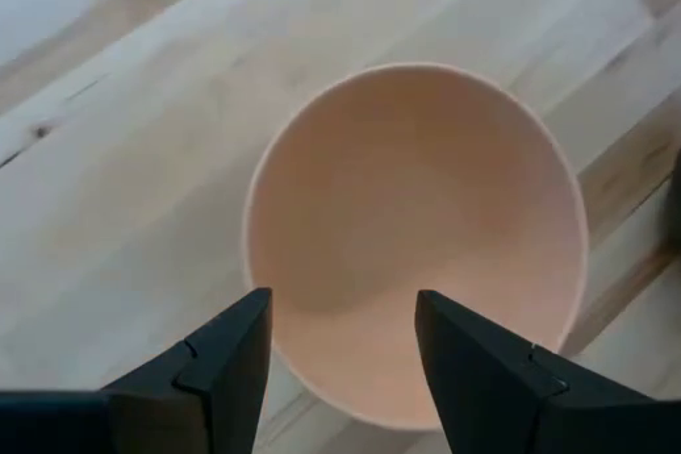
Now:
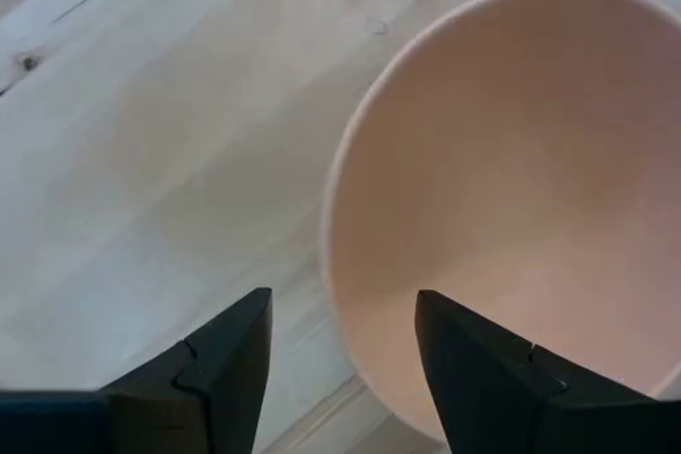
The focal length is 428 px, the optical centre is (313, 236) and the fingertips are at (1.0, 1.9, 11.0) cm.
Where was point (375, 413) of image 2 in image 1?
[332, 423]
